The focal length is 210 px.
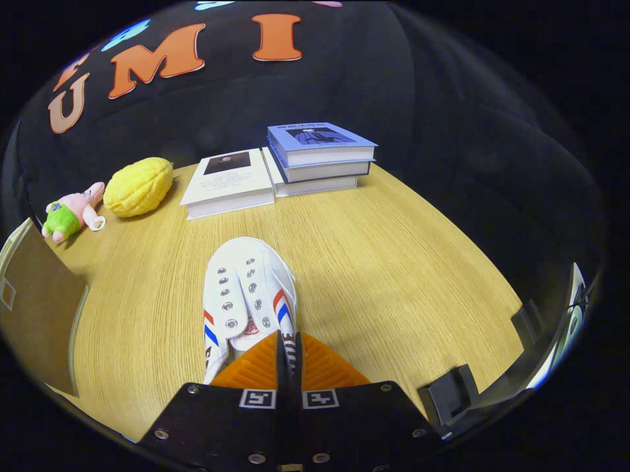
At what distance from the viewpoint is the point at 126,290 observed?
0.208 metres

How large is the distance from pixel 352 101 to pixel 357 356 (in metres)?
0.803

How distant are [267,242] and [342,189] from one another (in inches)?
7.39

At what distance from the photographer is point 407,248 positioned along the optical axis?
0.277 meters

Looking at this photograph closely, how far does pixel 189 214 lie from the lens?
339mm

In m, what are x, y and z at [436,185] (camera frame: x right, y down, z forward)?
(0.514, -0.244, 0.784)

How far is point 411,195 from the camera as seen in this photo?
377 millimetres

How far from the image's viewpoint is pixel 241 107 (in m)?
0.539

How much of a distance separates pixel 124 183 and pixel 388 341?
0.505 meters

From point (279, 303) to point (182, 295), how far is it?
0.149 meters

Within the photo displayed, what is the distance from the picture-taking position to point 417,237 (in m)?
0.294

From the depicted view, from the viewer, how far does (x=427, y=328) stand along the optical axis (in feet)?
0.626

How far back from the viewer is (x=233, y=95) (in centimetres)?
49.9

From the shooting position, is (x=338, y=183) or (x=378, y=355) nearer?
(x=378, y=355)

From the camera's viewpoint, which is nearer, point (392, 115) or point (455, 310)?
point (455, 310)

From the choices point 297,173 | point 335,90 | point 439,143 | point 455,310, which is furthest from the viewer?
point 439,143

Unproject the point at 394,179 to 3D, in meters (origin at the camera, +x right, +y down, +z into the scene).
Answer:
(0.172, -0.138, 0.424)
